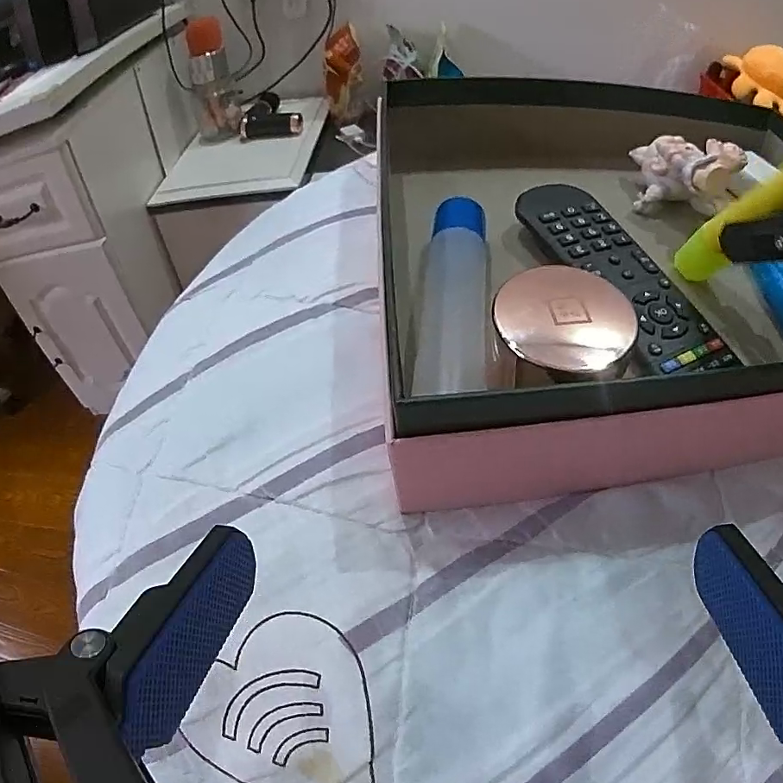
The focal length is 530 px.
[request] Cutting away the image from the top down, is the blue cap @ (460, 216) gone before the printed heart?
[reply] Yes
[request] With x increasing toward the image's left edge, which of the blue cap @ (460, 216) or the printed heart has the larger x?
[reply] The printed heart
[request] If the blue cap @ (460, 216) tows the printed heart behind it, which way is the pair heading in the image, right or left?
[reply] Right
